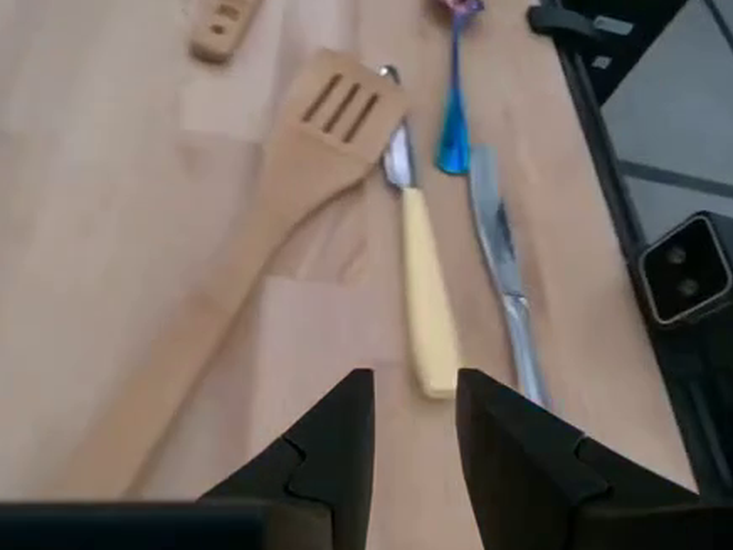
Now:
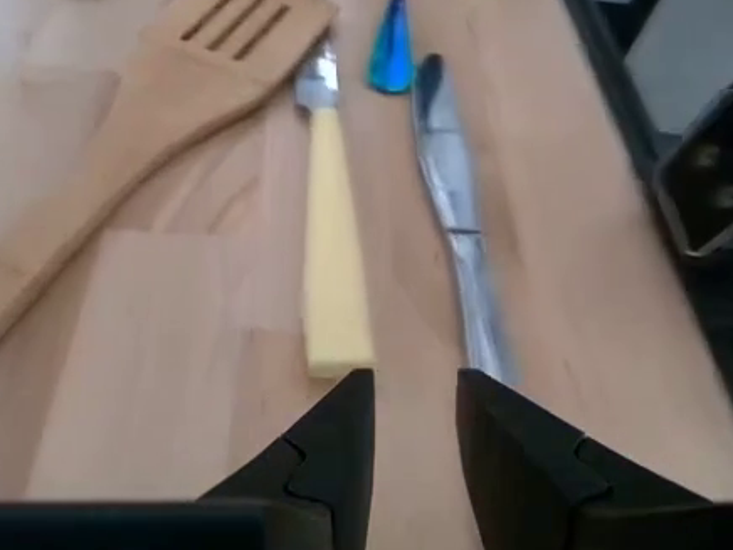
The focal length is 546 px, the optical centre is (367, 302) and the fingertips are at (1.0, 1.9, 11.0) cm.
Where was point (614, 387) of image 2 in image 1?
[608, 413]
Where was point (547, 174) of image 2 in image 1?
[564, 250]
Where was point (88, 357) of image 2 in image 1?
[271, 377]
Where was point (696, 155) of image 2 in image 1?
[670, 254]
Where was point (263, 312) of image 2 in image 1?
[383, 347]
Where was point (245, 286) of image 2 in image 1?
[368, 326]
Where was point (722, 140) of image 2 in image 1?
[687, 248]
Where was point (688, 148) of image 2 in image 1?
[664, 248]
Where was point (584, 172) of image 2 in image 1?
[588, 251]
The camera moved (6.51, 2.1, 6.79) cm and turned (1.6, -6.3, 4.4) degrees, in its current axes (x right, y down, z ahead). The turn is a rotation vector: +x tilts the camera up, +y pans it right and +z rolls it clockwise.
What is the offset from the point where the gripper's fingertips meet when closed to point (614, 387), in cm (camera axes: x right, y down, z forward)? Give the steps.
In image 1: (608, 413)
Lens distortion: small
With the camera's turn undone = (608, 413) rotated by (-1.6, 6.3, -4.4) degrees = (695, 413)
Parallax in x = 695 - 614 = 81 px
Pixels from centre = 695 - 367 = 328 px
Depth = (focal length × move right - pixels from centre × move ahead) / parallax = (546 × 6.51 - 328 × 6.79) / 81 = (3554.46 - 2227.12) / 81 = 1327.34 / 81 = 16.4 cm
Right of the camera = (x - centre x) × depth / focal length = (614 - 367) × 16.4 / 546 = 7.4 cm
Down from the camera = (y - centre y) × depth / focal length = (387 - 302) × 16.4 / 546 = 2.6 cm
Offset = (right, down, depth) - fingertips = (7.4, 2.6, 16.4) - (1.0, 1.9, 11.0) = (6.4, 0.7, 5.4) cm
Between the fingers? no
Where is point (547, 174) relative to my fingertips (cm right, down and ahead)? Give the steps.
In image 1: (564, 250)
Lens distortion: small
With the camera's turn undone = (564, 250) rotated by (-1.6, 6.3, -4.4) degrees = (630, 245)
Parallax in x = 630 - 547 = 83 px
Pixels from centre = 630 - 367 = 263 px
Depth = (focal length × move right - pixels from centre × move ahead) / parallax = (546 × 6.51 - 263 × 6.79) / 83 = (3554.46 - 1785.77) / 83 = 1768.69 / 83 = 21.3 cm
Right of the camera = (x - centre x) × depth / focal length = (547 - 367) × 21.3 / 546 = 7.0 cm
Down from the camera = (y - centre y) × depth / focal length = (174 - 302) × 21.3 / 546 = -5.0 cm
Offset = (right, down, depth) - fingertips = (7.0, -5.0, 21.3) - (1.0, 1.9, 11.0) = (6.0, -6.9, 10.3) cm
Between the fingers? no
